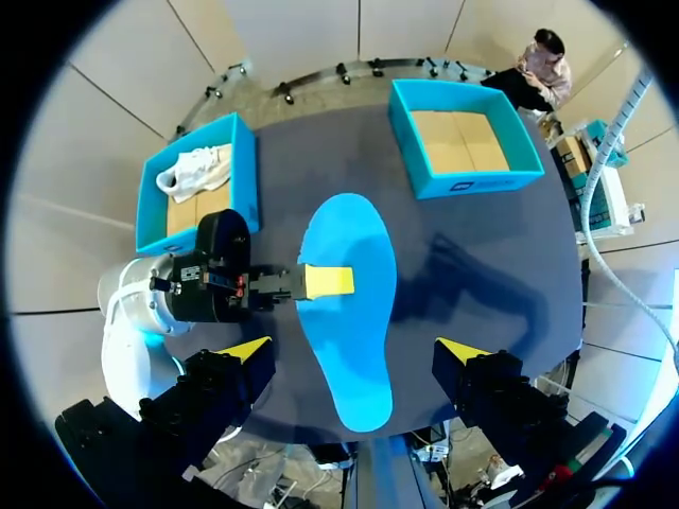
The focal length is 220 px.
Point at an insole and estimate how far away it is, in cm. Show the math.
Position in the image: (347, 235)
Edge pixels: (298, 311), (389, 314)
Size in pixels = √((389 − 298)² + (314 − 311)²) = 91 px
Real size ≈ 7.8 cm
Distance = focal length × real size / size in pixels = 220 × 7.8 / 91 = 18.9 cm
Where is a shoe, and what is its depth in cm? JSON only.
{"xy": [202, 169], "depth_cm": 46.2}
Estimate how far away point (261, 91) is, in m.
1.408
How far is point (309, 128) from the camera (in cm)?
56.0
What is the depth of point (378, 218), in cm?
20.5
